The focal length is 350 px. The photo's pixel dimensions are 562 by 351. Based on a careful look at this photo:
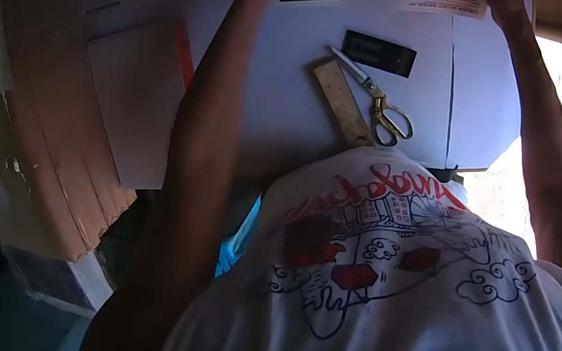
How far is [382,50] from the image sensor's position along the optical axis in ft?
1.74

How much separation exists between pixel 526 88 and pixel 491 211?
156.5cm

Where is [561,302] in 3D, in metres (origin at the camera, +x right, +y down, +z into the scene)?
(0.201, 0.098, 0.180)

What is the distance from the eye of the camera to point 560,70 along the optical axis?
137.9 centimetres

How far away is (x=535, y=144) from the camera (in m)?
0.34

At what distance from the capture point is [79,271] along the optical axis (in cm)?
100.8

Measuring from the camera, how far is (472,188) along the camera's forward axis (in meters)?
1.61

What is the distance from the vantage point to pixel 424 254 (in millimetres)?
254

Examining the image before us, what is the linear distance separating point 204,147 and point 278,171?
1.131 feet

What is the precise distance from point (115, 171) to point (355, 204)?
1.838 feet

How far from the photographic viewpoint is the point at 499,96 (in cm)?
53.4

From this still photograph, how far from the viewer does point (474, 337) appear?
0.554 feet

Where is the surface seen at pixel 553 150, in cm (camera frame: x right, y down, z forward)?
(31.7, -2.6, 31.4)

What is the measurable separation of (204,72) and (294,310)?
0.27m

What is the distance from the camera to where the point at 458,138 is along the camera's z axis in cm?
57.8

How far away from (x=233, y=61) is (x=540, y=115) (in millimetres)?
372

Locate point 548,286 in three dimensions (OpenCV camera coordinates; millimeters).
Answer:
(201, 90, 199)
